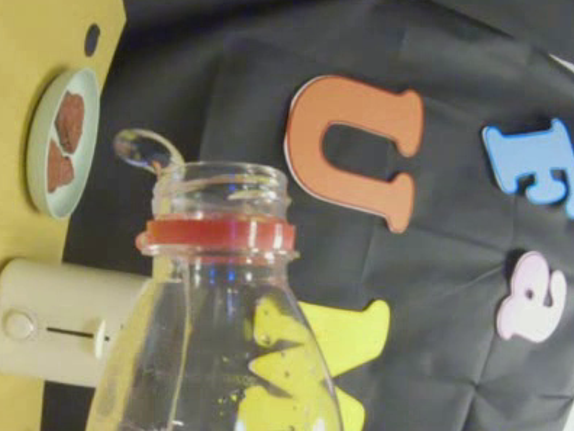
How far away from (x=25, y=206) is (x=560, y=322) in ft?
4.066

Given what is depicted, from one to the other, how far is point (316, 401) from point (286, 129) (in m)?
0.793

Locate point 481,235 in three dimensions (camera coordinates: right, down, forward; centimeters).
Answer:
(43.4, 3.3, 100.0)

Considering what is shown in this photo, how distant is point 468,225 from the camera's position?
38.86 inches

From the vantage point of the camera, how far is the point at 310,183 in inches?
33.72

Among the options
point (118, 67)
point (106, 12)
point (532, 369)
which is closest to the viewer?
point (106, 12)

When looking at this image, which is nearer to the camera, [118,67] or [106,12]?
[106,12]

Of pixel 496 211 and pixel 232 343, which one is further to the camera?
pixel 496 211

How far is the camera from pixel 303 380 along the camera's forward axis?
0.289 ft

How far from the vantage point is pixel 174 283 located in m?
0.092

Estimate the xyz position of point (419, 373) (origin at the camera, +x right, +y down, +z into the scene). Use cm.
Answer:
(28.7, 36.2, 91.7)

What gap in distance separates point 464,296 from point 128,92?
80.7 cm

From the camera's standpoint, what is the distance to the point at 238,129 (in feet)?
2.676

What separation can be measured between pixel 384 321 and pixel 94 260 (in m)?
0.551

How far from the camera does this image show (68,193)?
21.77 inches

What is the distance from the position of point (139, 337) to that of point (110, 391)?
14 mm

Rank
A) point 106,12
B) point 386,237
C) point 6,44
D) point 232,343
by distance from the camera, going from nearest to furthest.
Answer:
point 232,343 < point 6,44 < point 106,12 < point 386,237

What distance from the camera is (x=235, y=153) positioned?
0.809m

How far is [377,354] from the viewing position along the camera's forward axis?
88.0 cm

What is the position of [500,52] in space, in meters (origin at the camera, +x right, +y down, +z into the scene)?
(0.527, -0.478, 1.020)

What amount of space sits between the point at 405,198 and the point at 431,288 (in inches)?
8.44

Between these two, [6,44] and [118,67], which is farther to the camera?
[118,67]

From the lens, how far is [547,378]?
3.514 ft
